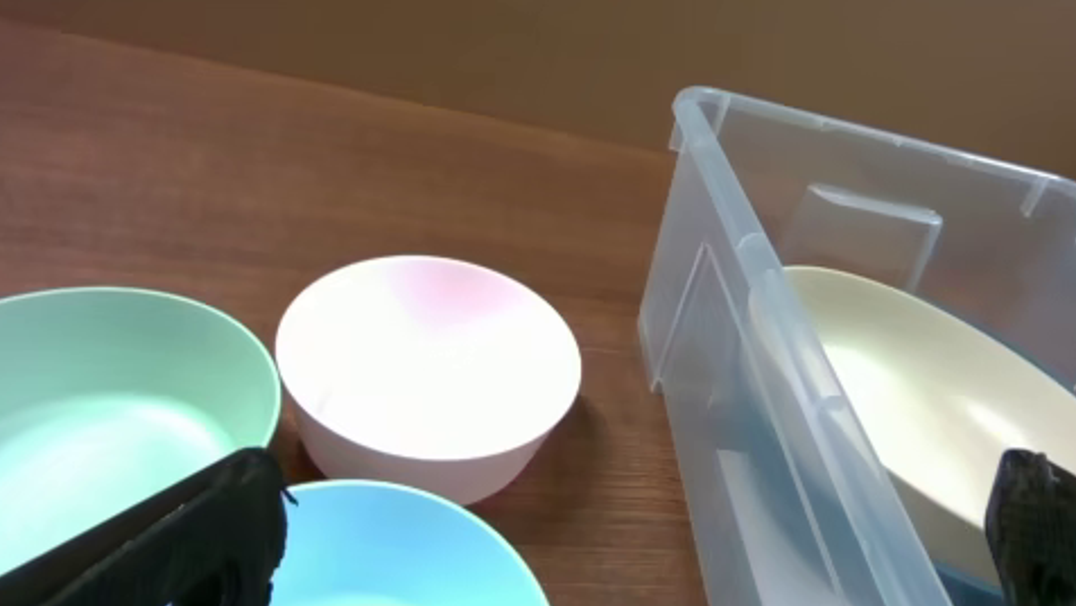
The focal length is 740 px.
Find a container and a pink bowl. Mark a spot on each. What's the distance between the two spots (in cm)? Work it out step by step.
Container: pixel (803, 188), depth ≈ 41.9 cm
Pink bowl: pixel (426, 351), depth ≈ 34.4 cm
Gap in the image plane ≈ 20.9 cm
Depth gap = 41.9 - 34.4 = 7.5 cm
Straight-line distance = sqrt(gap in the image plane^2 + depth gap^2) = sqrt(20.9^2 + 7.5^2) = 22.2 cm
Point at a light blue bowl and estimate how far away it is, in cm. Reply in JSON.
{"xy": [396, 564], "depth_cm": 23.9}
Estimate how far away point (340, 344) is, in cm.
31.5
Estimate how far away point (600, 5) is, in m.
0.574
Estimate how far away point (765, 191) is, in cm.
41.6
